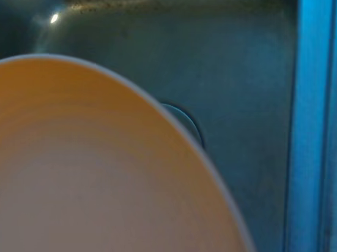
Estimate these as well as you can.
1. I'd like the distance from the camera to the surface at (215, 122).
Somewhere near 43.3cm.
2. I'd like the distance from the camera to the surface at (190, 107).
Somewhere near 44.5cm.
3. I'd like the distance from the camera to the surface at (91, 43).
Somewhere near 51.0cm.
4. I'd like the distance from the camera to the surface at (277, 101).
Somewhere near 40.6cm.
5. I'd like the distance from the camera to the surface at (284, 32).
Somewhere near 40.6cm.
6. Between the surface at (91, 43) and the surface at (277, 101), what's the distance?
Estimated: 22.9cm.
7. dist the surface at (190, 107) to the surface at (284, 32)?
It comes to 11.3cm.
